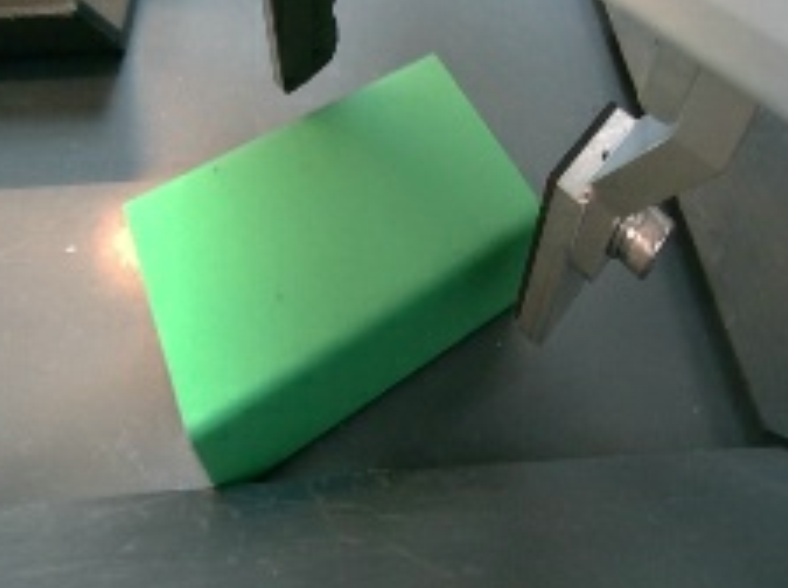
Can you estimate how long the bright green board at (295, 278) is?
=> 9.8 cm.
